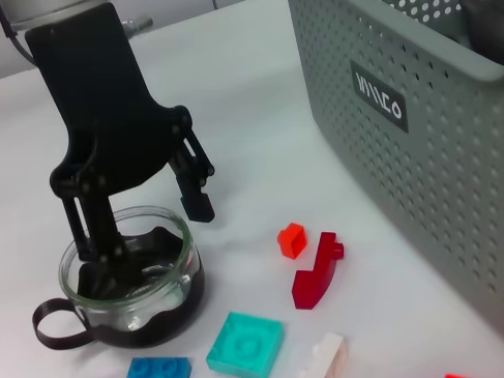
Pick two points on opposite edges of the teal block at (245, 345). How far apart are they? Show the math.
Real size ≈ 3.4 cm
Edge pixels: (217, 337), (276, 355)
Size in pixels = √((276 - 217)² + (355 - 337)²) = 62 px
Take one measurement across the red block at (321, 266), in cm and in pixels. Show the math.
Real size ≈ 4.6 cm
Edge pixels: (295, 306), (337, 243)
Size in pixels = √((337 - 295)² + (306 - 243)²) = 76 px
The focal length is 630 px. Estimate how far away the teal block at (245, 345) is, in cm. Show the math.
Distance = focal length × real size / size in pixels = 630 × 3.4 / 62 = 34.5 cm
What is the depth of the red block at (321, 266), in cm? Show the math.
Distance = focal length × real size / size in pixels = 630 × 4.6 / 76 = 38.1 cm
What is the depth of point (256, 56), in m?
0.608
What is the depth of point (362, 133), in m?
0.366
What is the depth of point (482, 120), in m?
0.243
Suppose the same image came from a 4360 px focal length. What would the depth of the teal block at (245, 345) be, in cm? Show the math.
Distance = focal length × real size / size in pixels = 4360 × 3.4 / 62 = 239.1 cm
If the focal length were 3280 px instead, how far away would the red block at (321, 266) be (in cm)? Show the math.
Distance = focal length × real size / size in pixels = 3280 × 4.6 / 76 = 198.5 cm
